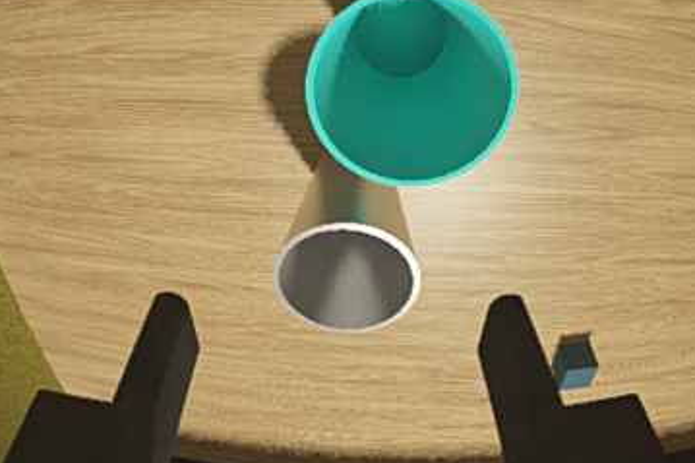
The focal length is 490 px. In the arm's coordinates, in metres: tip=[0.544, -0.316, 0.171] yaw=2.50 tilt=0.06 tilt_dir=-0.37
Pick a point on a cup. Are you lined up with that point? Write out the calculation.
Cup: at (411, 86)
Spot straight below the gripper: (362, 47)
Gap right in the image ≈ 0.029 m
Gap up in the image ≈ -0.019 m
Image right, in the arm's axes = (cos(yaw), sin(yaw)) = (cos(2.50), sin(2.50)) = (-0.801, 0.598)
Image up, in the arm's axes = (-sin(yaw), cos(yaw)) = (-0.598, -0.801)
Move = gap right × image right + gap up × image up = 0.029 × (-0.801, 0.598) + (-0.019) × (-0.598, -0.801) = (-0.012, 0.033) m
Goal = tip + move = (0.544, -0.316) + (-0.012, 0.033) = (0.532, -0.283) m
Length of the move = √((-0.012)² + 0.033²) = 0.035 m
Lined up (within 0.02 m)? 0.035 ≥ 0.02, so no
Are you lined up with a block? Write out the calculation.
Block: at (574, 365)
Spot straight below the gripper: (362, 47)
Gap right in the image ≈ 0.206 m
Gap up in the image ≈ -0.271 m
Image right, in the arm's axes = (cos(yaw), sin(yaw)) = (cos(2.50), sin(2.50)) = (-0.801, 0.598)
Image up, in the arm's axes = (-sin(yaw), cos(yaw)) = (-0.598, -0.801)
Move = gap right × image right + gap up × image up = 0.206 × (-0.801, 0.598) + (-0.271) × (-0.598, -0.801) = (-0.003, 0.340) m
Goal = tip + move = (0.544, -0.316) + (-0.003, 0.340) = (0.541, 0.024) m
Length of the move = √((-0.003)² + 0.340²) = 0.340 m
Lined up (within 0.02 m)? 0.340 ≥ 0.02, so no
